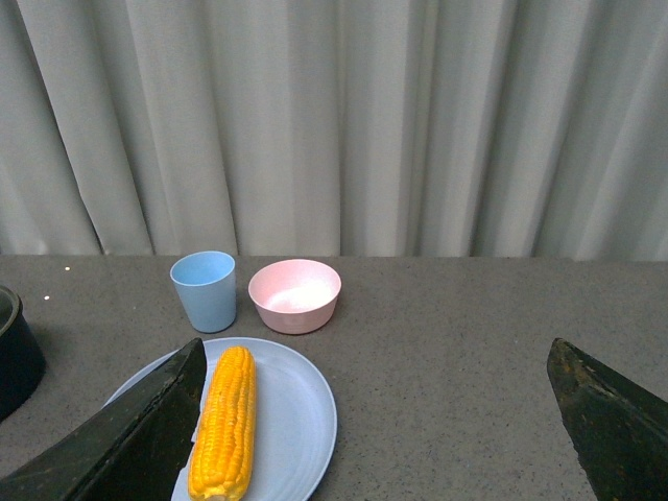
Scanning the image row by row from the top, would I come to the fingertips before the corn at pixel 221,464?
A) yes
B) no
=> A
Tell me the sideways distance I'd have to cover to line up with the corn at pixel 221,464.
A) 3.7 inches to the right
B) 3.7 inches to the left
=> B
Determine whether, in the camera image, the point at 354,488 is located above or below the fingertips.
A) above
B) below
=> B
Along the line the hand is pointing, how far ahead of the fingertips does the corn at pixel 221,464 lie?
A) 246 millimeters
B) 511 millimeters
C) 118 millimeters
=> C
